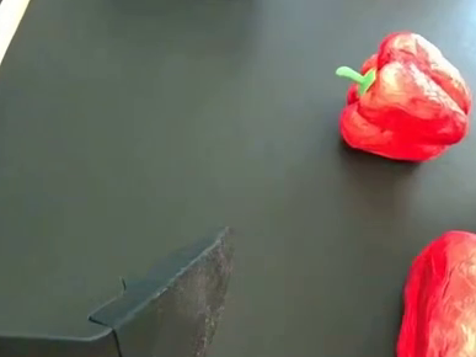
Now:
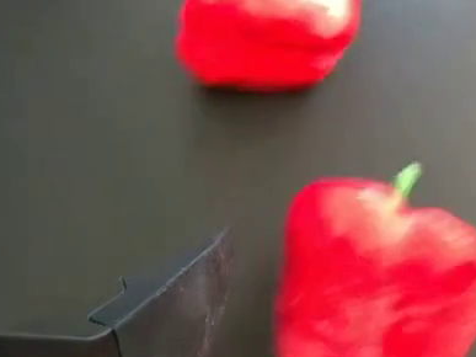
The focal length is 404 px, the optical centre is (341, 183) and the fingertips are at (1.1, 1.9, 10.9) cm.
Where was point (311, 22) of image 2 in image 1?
[441, 125]
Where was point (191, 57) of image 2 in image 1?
[352, 126]
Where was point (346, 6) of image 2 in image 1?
[462, 120]
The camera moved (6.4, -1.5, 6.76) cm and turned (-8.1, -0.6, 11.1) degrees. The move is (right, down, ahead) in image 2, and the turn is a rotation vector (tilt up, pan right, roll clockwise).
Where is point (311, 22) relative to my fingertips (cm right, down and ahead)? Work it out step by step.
Match in image 1: (441, 125)
Lens distortion: small
Without the rotation = (441, 125) rotated by (8.1, 0.6, -11.1) degrees = (430, 46)
Disparity in x = 430 − 311 = 119 px
Pixels from centre = 430 − 341 = 89 px
Depth = (focal length × move right − pixels from centre × move ahead) / disparity = (404 × 6.4 − 89 × 6.76) / 119 = (2585.6 − 601.64) / 119 = 1983.96 / 119 = 16.7 cm
Right of the camera = (x − centre x) × depth / focal length = (311 − 341) × 16.7 / 404 = -1.2 cm
Down from the camera = (y − centre y) × depth / focal length = (22 − 183) × 16.7 / 404 = -6.7 cm
From the fingertips = (right, down, depth) − fingertips = (-1.2, -6.7, 16.7) − (1.1, 1.9, 10.9) = (-2.3, -8.6, 5.8) cm
If I closed now, would that point be between the fingertips? no
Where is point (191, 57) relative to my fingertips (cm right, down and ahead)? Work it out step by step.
Match in image 1: (352, 126)
Lens distortion: small
Without the rotation = (352, 126) rotated by (8.1, 0.6, -11.1) degrees = (339, 65)
Disparity in x = 339 − 191 = 148 px
Pixels from centre = 339 − 341 = -2 px
Depth = (focal length × move right − pixels from centre × move ahead) / disparity = (404 × 6.4 − (-2) × 6.76) / 148 = (2585.6 − (-13.52)) / 148 = 2599.12 / 148 = 17.6 cm
Right of the camera = (x − centre x) × depth / focal length = (191 − 341) × 17.6 / 404 = -6.5 cm
Down from the camera = (y − centre y) × depth / focal length = (57 − 183) × 17.6 / 404 = -5.5 cm
From the fingertips = (right, down, depth) − fingertips = (-6.5, -5.5, 17.6) − (1.1, 1.9, 10.9) = (-7.6, -7.4, 6.7) cm
If I closed now, would that point be between the fingertips? no
